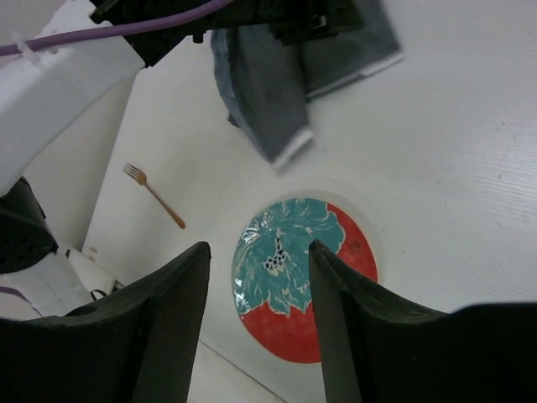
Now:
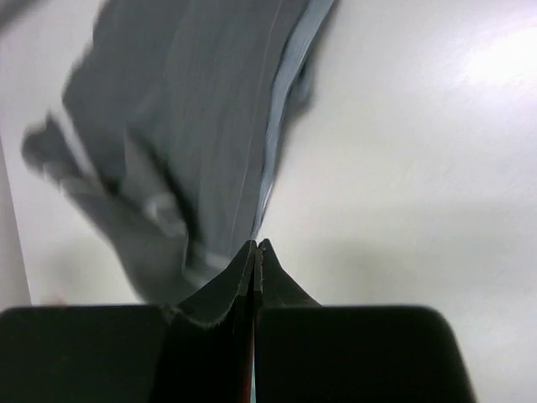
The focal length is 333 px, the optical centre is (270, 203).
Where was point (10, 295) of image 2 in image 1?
[89, 162]
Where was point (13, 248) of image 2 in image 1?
[110, 127]
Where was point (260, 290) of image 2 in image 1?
on the gripper
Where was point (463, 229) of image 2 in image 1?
[514, 176]
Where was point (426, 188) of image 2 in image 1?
[498, 146]
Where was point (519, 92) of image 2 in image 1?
out of view
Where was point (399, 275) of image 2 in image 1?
[457, 199]
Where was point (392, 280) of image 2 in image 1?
[450, 202]
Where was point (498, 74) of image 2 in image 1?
out of view
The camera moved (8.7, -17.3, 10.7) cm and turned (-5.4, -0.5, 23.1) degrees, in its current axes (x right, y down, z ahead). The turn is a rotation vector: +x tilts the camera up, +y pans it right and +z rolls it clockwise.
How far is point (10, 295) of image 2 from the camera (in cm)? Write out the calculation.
Match in image 1: (89, 162)
Lens distortion: small
Without the rotation = (89, 162) rotated by (5.4, 0.5, -23.1) degrees = (84, 205)
Shift in y = 205 - 295 = -90 px
Pixels from centre = 205 - 203 = 2 px
Depth = (focal length * move down - pixels from centre * move ahead) / shift = (333 * (-17.3) - 2 * 10.7) / (-90) = (-5760.9 - 21.4) / (-90) = -5782.3 / (-90) = 64.2 cm
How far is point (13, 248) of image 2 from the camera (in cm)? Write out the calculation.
Match in image 1: (110, 127)
Lens distortion: small
Without the rotation = (110, 127) rotated by (5.4, 0.5, -23.1) degrees = (87, 165)
Shift in y = 165 - 248 = -83 px
Pixels from centre = 165 - 203 = -38 px
Depth = (focal length * move down - pixels from centre * move ahead) / shift = (333 * (-17.3) - (-38) * 10.7) / (-83) = (-5760.9 - (-406.6)) / (-83) = -5354.3 / (-83) = 64.5 cm
